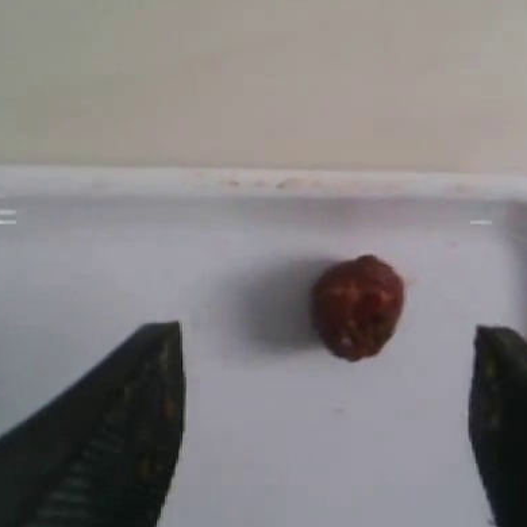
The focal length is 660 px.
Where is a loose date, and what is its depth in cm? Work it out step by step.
Position in the image: (360, 307)
Edges: (322, 340), (394, 269)
Size in the image = √((394 - 322)² + (340 - 269)²) = 101 px
Physical size ≈ 2.6 cm
Depth = focal length × physical size / size in the image = 660 × 2.6 / 101 = 17.0 cm
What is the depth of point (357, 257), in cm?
18.2
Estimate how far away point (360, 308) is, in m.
0.163
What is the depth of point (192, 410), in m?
0.172
